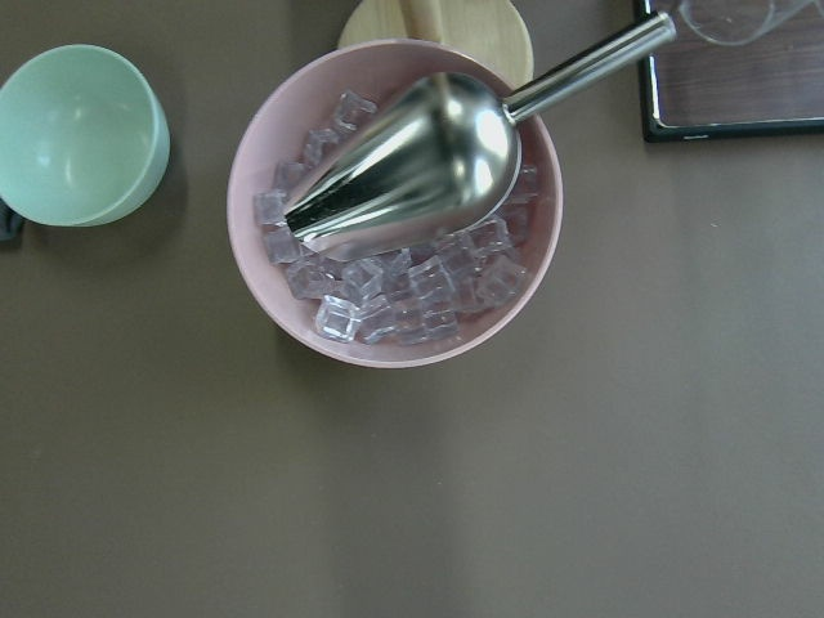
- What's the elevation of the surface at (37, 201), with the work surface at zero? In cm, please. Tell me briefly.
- Its height is 3.6 centimetres.
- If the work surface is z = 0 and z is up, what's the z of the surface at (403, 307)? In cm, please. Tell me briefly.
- It's 5.2 centimetres up.
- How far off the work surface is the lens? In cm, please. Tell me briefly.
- It's 43.4 centimetres up.
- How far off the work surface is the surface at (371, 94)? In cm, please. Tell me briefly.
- Its height is 6.0 centimetres.
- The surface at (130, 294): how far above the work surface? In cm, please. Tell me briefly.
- Its height is 0.0 centimetres.
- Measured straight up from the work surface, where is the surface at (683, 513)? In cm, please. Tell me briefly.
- It's 0.0 centimetres up.
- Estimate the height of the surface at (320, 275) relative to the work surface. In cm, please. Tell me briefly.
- Its height is 6.0 centimetres.
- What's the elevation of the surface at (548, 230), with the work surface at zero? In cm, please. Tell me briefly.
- Its height is 8.9 centimetres.
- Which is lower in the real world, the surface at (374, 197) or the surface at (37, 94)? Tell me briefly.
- The surface at (37, 94) is lower.
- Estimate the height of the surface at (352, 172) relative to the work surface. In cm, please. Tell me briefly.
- Its height is 10.0 centimetres.
